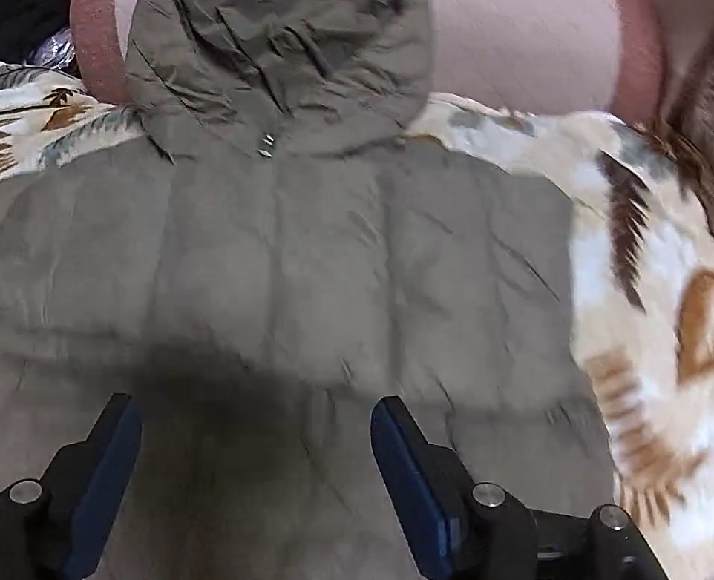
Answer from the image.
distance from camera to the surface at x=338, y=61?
40.3cm.

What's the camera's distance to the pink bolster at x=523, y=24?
43.9cm.

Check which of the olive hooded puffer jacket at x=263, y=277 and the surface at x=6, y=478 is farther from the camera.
The olive hooded puffer jacket at x=263, y=277.

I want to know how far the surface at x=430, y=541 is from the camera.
7.4cm.

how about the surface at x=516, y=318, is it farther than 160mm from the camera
Yes.

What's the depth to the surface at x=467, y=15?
43.6cm.

